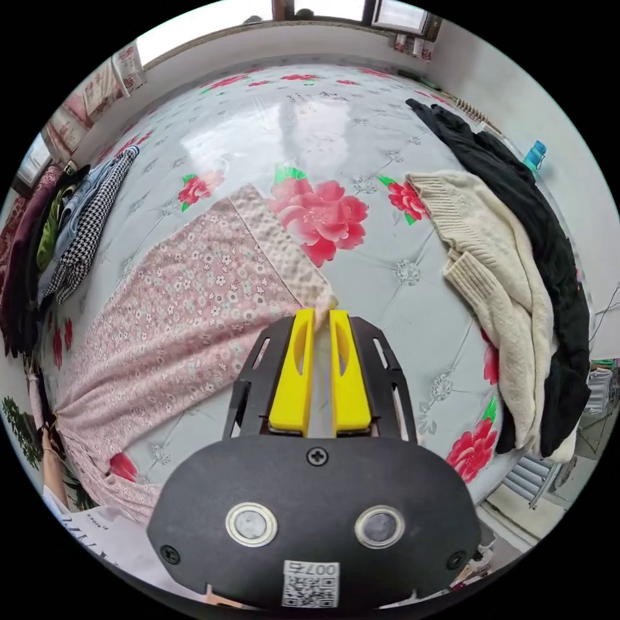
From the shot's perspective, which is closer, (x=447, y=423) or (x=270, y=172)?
(x=447, y=423)

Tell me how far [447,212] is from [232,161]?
1.064ft

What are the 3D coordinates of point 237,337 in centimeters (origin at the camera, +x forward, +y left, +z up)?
(16.5, 7.2, -2.0)

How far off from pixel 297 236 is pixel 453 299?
0.644ft

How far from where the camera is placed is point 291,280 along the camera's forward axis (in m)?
0.173

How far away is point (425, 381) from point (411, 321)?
67 millimetres

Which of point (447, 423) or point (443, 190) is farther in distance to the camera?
point (443, 190)

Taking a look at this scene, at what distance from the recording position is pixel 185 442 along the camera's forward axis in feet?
0.489

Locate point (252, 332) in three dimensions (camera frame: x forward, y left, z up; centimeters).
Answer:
(16.7, 5.7, -1.5)

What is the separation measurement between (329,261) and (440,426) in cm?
23.0

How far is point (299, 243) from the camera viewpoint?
7.18 inches

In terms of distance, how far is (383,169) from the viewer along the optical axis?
203mm

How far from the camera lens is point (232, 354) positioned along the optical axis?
0.521 feet

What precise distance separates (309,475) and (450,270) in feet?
0.754

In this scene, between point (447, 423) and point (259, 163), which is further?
point (259, 163)

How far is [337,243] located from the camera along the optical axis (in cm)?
18.3

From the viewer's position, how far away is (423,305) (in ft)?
0.579

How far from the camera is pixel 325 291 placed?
169 mm

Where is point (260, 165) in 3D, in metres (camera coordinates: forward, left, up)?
(0.200, 0.074, 0.216)

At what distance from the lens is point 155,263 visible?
6.99 inches

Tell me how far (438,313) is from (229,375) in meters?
0.231
